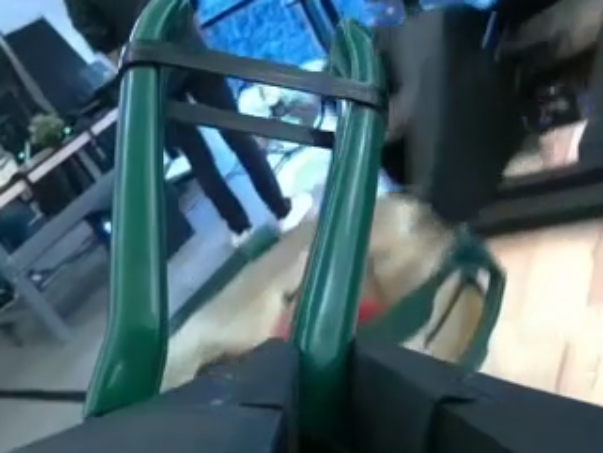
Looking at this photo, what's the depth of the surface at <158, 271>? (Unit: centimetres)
The depth of the surface at <158, 271> is 9.7 cm.
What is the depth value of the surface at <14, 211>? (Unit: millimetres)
In camera coordinates, the surface at <14, 211> has a depth of 3278 mm.
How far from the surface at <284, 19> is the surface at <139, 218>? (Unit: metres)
Between the surface at <139, 218> and the surface at <284, 19>, the distance is 4.972 m.
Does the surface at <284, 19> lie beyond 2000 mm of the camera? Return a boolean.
true
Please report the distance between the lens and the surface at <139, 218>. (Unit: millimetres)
The estimated depth of the surface at <139, 218> from the camera is 99 mm.
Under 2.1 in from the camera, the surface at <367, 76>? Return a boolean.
false
